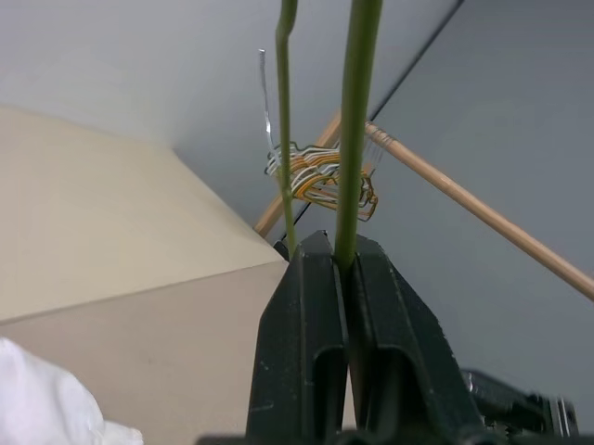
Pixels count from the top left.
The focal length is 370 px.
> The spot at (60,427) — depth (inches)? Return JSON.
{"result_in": 8.0}
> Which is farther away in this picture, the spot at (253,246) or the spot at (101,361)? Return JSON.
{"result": "spot at (253,246)"}
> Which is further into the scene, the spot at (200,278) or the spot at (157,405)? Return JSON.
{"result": "spot at (200,278)"}
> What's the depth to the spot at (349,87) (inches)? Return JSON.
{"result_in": 2.5}
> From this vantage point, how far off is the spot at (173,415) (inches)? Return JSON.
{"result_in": 11.3}
